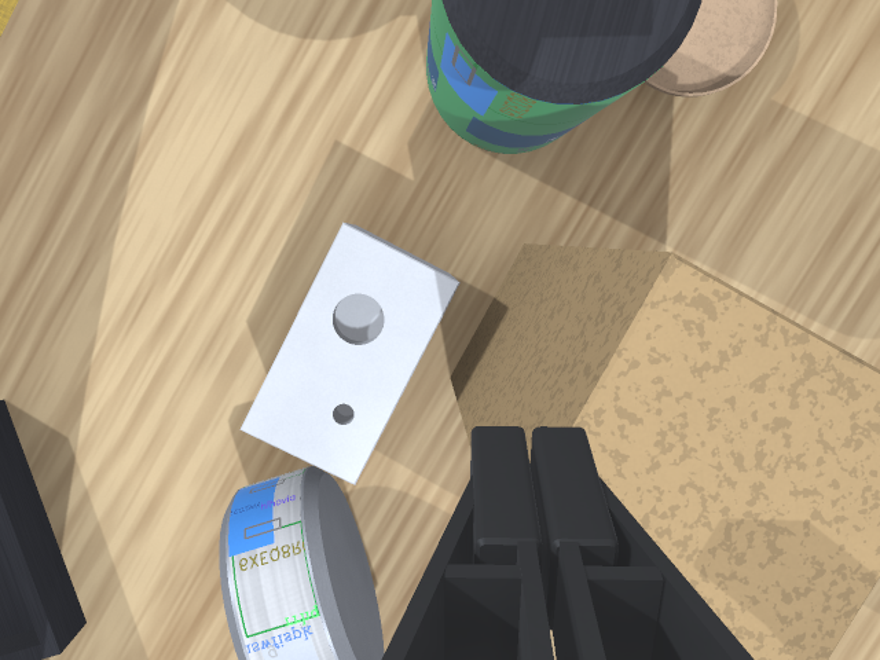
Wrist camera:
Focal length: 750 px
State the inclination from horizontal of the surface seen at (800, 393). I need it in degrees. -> 0 deg
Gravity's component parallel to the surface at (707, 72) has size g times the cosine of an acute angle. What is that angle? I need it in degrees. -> 90 deg
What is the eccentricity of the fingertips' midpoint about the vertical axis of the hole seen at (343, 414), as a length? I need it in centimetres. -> 4.7 cm
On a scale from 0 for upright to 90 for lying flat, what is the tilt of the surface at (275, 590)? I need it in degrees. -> 64 deg
